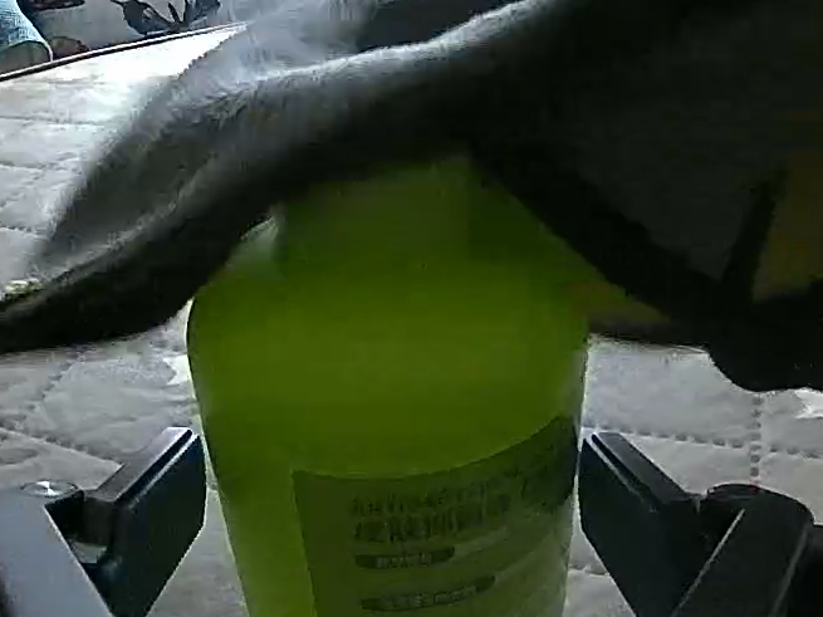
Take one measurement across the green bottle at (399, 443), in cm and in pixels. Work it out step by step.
Physical span ≈ 5.1 cm
Edges: (216, 479), (579, 409)
Span in the image = sqrt((579 - 216)^2 + (479 - 409)^2) = 370 px
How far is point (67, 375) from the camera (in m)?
0.26
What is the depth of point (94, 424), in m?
0.23
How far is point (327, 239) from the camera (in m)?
0.11
